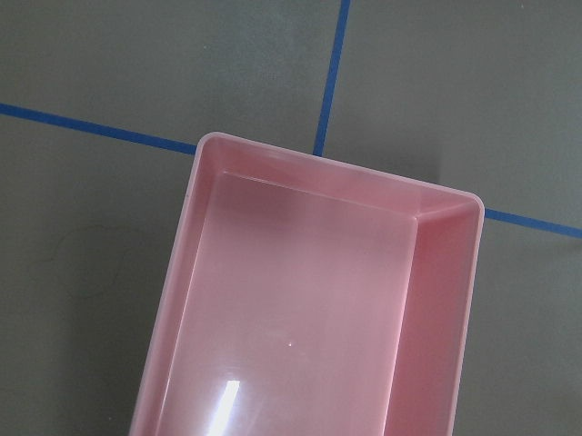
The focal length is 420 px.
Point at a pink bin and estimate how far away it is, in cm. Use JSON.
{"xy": [314, 312], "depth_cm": 42.9}
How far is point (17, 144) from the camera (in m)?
0.403
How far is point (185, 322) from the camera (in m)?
0.408
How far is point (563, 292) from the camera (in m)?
0.476
